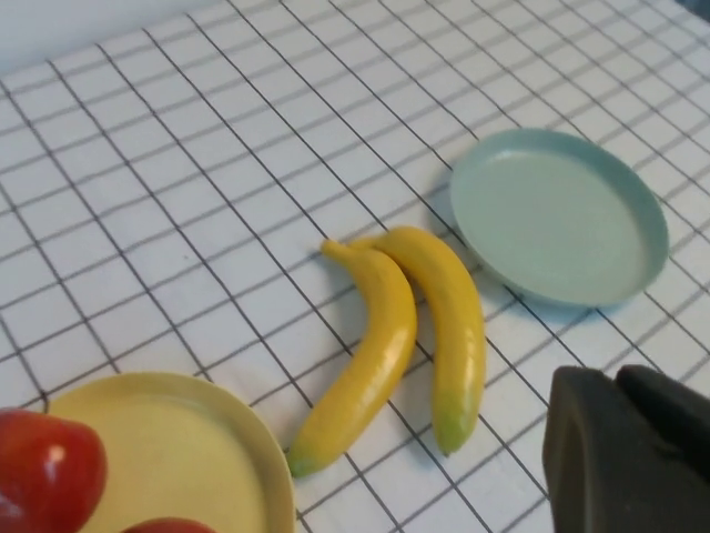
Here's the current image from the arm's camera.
The surface at (183, 499) and the surface at (366, 43) are 0.450 metres apart.
Between the surface at (183, 499) and the surface at (549, 290), the one closer to the camera is the surface at (183, 499).
The scene depth at the surface at (570, 358) is 0.486 metres.
